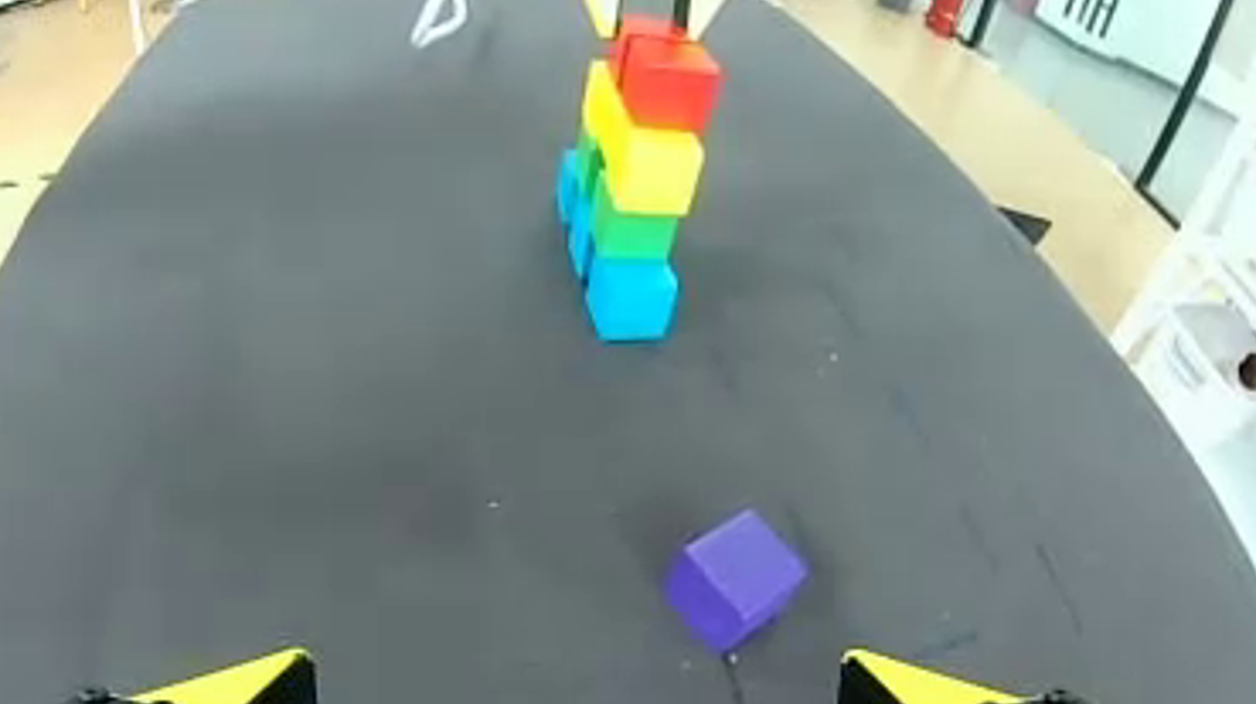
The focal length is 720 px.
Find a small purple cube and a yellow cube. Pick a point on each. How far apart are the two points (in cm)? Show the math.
Small purple cube: at (736, 573), depth: about 21.1 cm
Yellow cube: at (655, 164), depth: about 26.7 cm
Gap in the image plane: about 14.6 cm
Depth gap = 26.7 - 21.1 = 5.6 cm
Distance = sqrt(gap in the image plane^2 + depth gap^2) = sqrt(14.6^2 + 5.6^2) = 15.6 cm
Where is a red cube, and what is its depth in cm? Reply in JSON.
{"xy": [668, 76], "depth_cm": 25.4}
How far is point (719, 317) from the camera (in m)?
0.34
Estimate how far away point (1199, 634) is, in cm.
24.3
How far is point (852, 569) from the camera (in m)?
0.25
